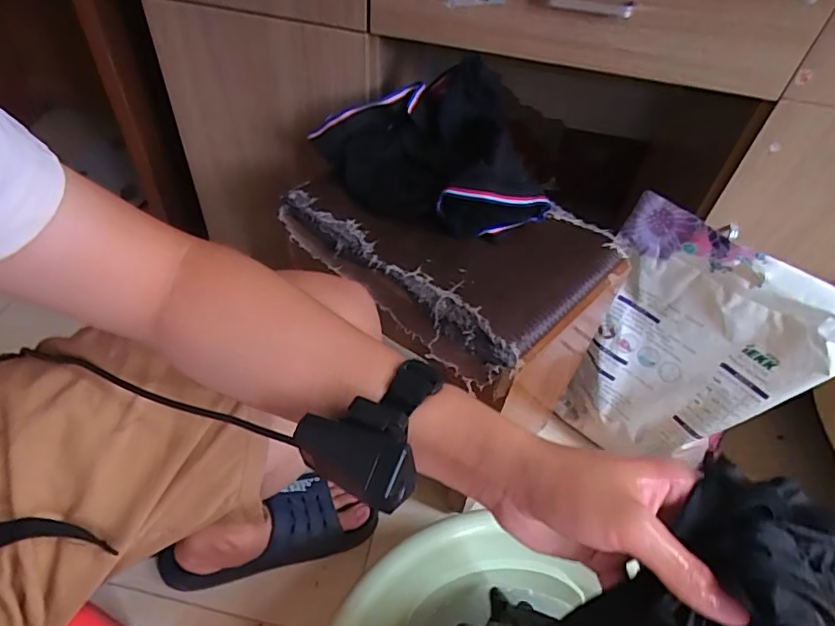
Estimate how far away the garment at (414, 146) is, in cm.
62.8
